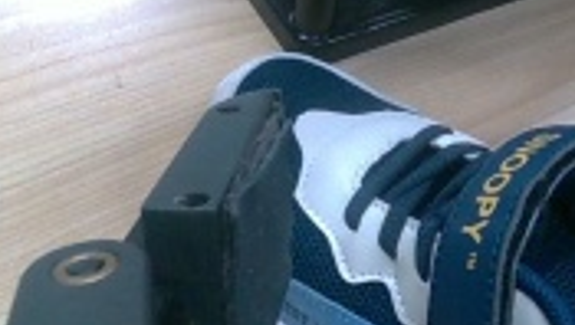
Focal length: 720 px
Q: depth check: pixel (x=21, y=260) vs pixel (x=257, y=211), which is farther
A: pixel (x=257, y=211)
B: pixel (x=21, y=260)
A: B
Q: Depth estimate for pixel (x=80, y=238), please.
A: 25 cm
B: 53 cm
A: A
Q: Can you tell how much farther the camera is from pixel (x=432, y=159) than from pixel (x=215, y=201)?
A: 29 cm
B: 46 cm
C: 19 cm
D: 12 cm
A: D
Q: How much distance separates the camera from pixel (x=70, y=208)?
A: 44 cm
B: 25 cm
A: B
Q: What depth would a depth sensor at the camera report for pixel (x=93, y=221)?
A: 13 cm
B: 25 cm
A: B
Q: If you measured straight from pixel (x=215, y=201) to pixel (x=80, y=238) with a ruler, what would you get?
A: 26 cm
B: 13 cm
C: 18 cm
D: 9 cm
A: C
